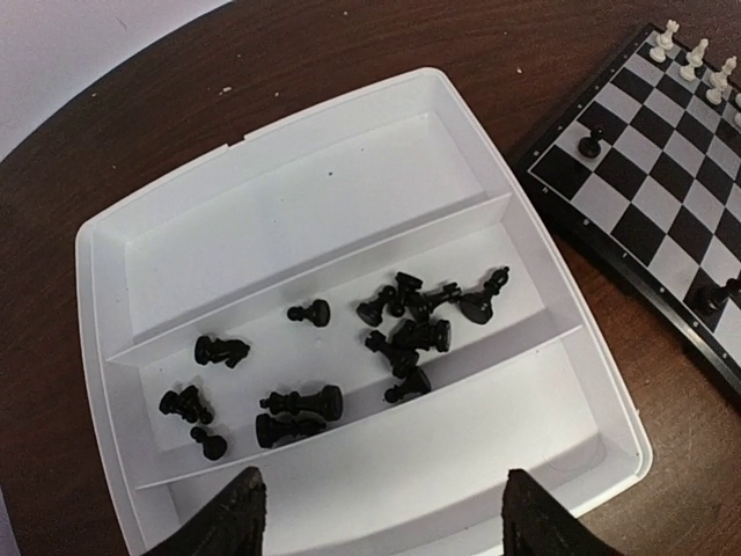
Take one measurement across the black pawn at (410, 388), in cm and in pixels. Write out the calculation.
True span ≈ 2.2 cm
Edge pixels: (393, 402), (426, 376)
Apparent span = √((426 − 393)² + (402 − 376)²) = 42 px
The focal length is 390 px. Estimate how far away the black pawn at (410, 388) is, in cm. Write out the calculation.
Distance from the camera = focal length × true span / apparent span = 390 × 2.2 / 42 = 20.4 cm
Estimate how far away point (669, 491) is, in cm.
17.1
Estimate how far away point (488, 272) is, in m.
0.221
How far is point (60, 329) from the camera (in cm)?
24.9
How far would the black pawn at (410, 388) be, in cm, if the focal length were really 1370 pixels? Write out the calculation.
Distance from the camera = focal length × true span / apparent span = 1370 × 2.2 / 42 = 71.8 cm
